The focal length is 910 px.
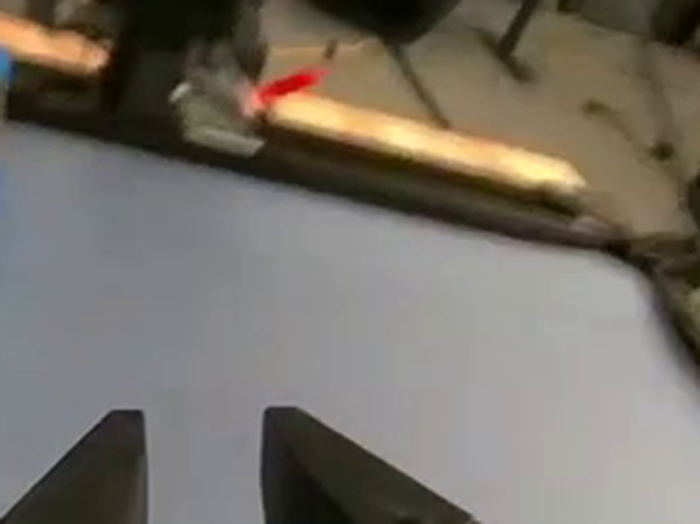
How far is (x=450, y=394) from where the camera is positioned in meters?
0.48

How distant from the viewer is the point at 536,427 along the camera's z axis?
483 mm

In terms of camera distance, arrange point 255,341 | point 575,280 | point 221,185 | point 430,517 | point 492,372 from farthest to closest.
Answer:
1. point 575,280
2. point 221,185
3. point 492,372
4. point 255,341
5. point 430,517

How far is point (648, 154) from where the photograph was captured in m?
3.95

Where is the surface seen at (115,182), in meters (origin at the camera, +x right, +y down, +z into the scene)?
(-0.140, -0.048, 0.530)

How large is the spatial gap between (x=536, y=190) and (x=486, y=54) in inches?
151.69

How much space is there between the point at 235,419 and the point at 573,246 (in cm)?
37.1

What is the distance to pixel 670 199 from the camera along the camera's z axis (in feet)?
11.71

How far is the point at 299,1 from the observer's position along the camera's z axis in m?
0.26

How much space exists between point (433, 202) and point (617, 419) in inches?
7.91

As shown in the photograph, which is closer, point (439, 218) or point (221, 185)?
point (221, 185)

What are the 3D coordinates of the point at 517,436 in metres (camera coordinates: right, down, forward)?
(0.079, 0.086, 0.471)

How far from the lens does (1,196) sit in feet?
1.54

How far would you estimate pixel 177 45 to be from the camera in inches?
22.35

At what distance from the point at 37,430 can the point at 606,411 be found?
1.026 feet

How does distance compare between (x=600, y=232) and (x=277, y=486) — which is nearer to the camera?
(x=277, y=486)

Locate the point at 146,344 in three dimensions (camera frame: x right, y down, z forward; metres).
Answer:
(-0.094, 0.038, 0.413)

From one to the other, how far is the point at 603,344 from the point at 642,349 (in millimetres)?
28

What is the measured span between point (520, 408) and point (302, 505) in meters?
0.42

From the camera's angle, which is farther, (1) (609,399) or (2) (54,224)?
(1) (609,399)

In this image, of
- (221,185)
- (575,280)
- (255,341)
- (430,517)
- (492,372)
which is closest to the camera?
(430,517)

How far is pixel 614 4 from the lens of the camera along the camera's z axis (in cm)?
494.9

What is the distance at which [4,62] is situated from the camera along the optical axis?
466 mm
